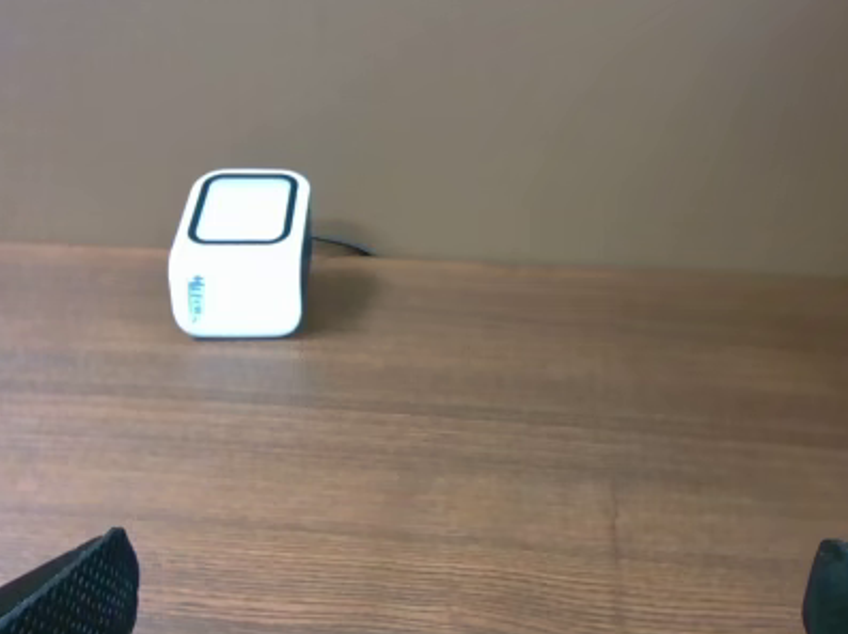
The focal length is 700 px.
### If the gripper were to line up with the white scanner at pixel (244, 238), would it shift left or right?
left

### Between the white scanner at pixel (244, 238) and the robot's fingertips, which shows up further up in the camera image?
the white scanner at pixel (244, 238)

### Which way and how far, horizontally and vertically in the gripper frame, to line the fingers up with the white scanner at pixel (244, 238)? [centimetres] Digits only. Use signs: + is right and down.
[-16.3, 8.0]

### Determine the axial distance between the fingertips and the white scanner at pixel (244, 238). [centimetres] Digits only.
39.5

